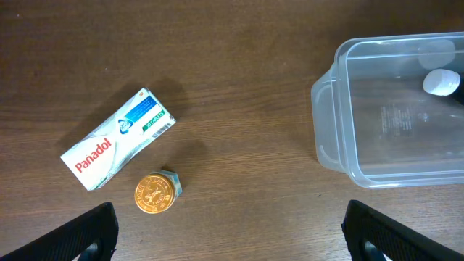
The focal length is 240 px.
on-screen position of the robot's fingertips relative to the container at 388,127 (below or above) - Below
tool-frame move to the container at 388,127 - 204 millimetres right, 57 millimetres down, 205 millimetres forward
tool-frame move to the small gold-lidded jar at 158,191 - 74 millimetres left, 85 millimetres down, 113 millimetres forward
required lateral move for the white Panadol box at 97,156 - Left
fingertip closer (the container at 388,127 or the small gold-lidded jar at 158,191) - The small gold-lidded jar
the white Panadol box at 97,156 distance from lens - 254 millimetres
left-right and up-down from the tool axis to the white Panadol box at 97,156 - 147 millimetres left, 65 millimetres down
